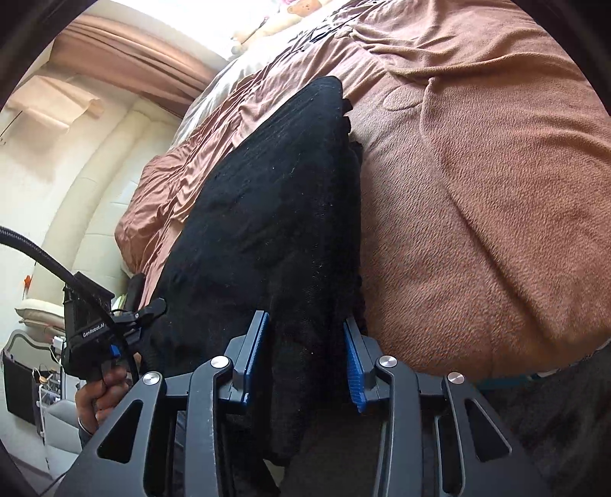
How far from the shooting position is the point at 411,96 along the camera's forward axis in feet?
0.58

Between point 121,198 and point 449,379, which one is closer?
point 449,379

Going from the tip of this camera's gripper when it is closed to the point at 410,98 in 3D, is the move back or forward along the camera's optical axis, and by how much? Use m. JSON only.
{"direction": "forward", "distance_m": 0.048}

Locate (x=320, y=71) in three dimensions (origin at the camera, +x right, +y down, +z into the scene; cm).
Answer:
(3.3, -35.3, 34.8)

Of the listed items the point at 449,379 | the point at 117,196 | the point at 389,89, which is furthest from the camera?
the point at 117,196

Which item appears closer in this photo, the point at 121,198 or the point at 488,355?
the point at 488,355

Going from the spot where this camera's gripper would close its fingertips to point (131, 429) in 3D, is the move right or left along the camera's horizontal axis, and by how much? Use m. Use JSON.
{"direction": "left", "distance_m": 0.052}

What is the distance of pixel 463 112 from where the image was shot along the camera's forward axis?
0.439ft

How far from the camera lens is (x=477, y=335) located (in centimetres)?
9.6

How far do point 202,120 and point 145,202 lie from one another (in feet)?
1.60

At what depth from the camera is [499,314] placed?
0.09 m

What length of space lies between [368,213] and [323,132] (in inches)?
2.59

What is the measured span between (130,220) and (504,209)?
1.12 meters

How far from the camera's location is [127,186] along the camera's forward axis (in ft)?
3.71

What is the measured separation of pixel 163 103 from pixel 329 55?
1612 millimetres

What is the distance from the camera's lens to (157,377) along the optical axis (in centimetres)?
6.1

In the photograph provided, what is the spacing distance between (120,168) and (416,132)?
1658 millimetres

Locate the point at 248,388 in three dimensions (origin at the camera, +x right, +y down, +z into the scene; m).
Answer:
(-0.017, 0.041, 0.068)

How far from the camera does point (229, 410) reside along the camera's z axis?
62mm

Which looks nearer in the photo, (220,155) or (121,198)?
(220,155)

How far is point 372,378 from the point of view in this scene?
7.0 centimetres

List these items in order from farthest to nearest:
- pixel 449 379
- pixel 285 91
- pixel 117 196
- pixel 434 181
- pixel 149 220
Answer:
pixel 117 196 → pixel 149 220 → pixel 285 91 → pixel 434 181 → pixel 449 379

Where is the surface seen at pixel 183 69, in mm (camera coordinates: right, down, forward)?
(-803, -1281, 1081)

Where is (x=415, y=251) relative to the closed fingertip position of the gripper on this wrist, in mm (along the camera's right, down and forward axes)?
(66, -41, 3)

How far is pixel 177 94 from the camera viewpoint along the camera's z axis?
4.023ft

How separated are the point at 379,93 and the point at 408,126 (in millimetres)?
91

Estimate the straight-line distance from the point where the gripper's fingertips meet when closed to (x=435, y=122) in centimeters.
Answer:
18.2
